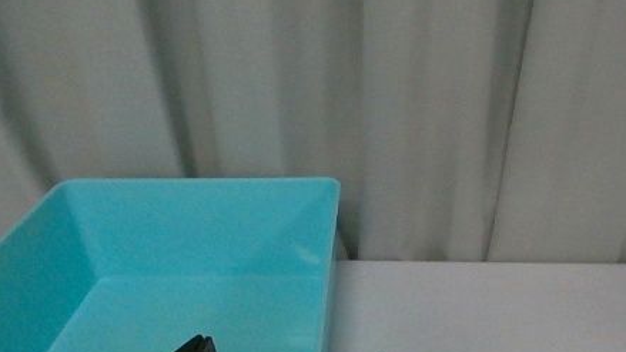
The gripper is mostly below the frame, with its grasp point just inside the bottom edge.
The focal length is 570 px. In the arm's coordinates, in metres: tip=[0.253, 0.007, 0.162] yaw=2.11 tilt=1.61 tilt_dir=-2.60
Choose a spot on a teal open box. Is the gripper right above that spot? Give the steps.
Teal open box: at (201, 184)
Spot straight below the gripper: below the image
Offset right in the image ≈ -0.161 m
Offset up in the image ≈ 0.362 m
Image right, in the arm's axes = (cos(yaw), sin(yaw)) = (cos(2.11), sin(2.11)) = (-0.513, 0.858)
Image up, in the arm's axes = (-sin(yaw), cos(yaw)) = (-0.858, -0.513)
Move = offset right × image right + offset up × image up = -0.161 × (-0.513, 0.858) + 0.362 × (-0.858, -0.513) = (-0.228, -0.324) m
Target = tip + move = (0.253, 0.007) + (-0.228, -0.324) = (0.025, -0.317) m
Distance to move = √((-0.228)² + (-0.324)²) = 0.396 m
Lined up (within 0.02 m)? 0.396 ≥ 0.02, so no
